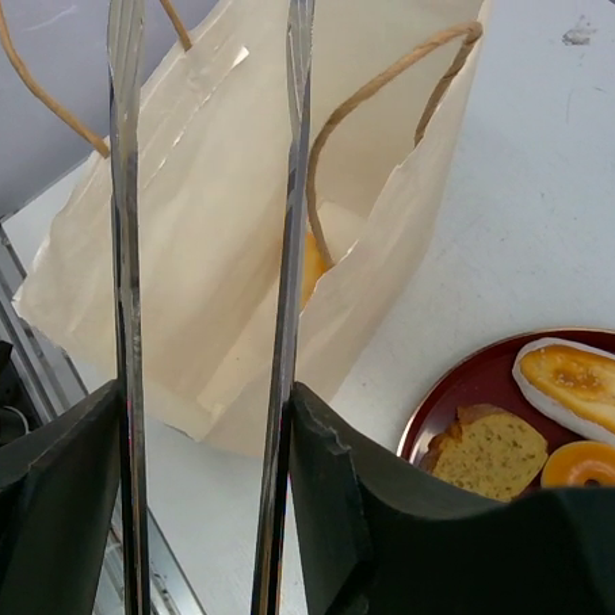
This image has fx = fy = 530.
Operator: Would an arrow drawn from the gripper pointing away from the donut at pixel (583, 463) aim to the left or right?
Robot: left
Operator: If a crop mistakenly cut the long white-rimmed bread at pixel (598, 393) out of the photo, which half was kept, left or right?
Robot: left
